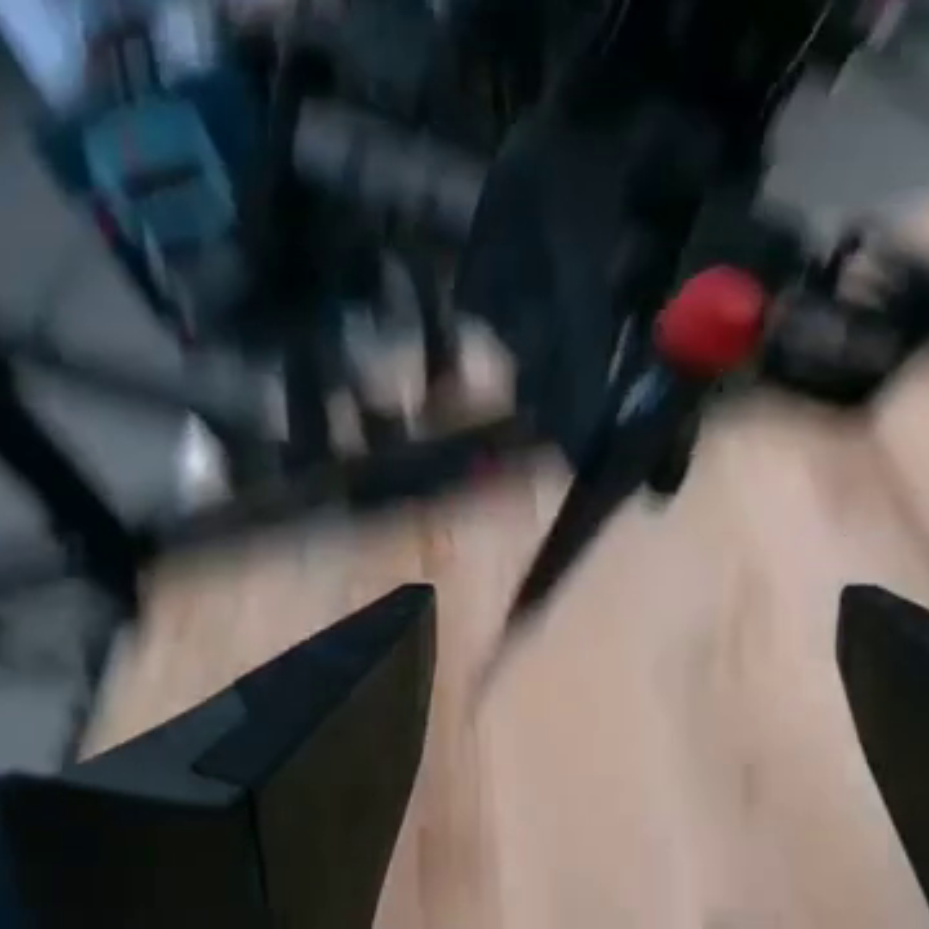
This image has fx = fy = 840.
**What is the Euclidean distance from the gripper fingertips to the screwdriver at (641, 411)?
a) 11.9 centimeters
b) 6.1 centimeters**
b)

